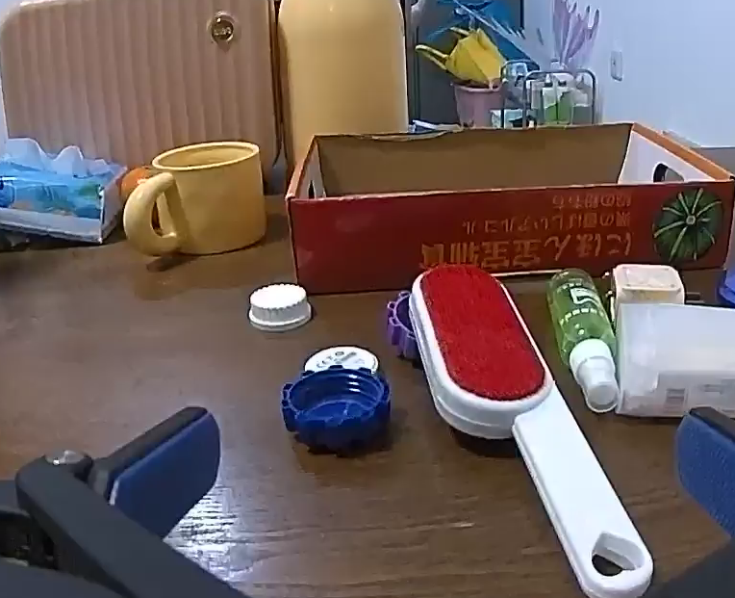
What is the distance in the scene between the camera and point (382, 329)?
17.99 inches

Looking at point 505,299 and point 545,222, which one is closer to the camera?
point 505,299

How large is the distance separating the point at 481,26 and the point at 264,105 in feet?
7.638

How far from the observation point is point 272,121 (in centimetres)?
73.6

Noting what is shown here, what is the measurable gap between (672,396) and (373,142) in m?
0.440

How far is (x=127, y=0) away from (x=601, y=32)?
1.876m

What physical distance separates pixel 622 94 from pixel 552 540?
6.588ft

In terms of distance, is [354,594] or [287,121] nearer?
[354,594]

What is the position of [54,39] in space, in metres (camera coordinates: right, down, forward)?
(-0.335, -0.261, 0.669)

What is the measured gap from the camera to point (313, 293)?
0.510 m

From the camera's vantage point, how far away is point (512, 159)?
0.696m

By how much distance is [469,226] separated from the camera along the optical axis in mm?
487

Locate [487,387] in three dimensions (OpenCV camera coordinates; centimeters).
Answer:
(5.3, 4.0, 32.0)

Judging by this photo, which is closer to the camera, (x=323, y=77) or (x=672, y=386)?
(x=672, y=386)

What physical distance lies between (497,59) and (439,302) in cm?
258.0

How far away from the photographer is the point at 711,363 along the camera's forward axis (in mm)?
318

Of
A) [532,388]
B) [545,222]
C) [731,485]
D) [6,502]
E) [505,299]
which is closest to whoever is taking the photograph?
[6,502]

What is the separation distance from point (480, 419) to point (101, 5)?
591mm

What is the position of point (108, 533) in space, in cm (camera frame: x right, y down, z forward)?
(-3.0, 2.7, 7.7)

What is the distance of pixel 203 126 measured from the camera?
722 millimetres

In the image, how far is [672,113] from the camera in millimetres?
1686

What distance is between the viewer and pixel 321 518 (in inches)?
11.73

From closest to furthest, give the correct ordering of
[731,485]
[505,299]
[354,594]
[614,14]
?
[731,485] → [354,594] → [505,299] → [614,14]
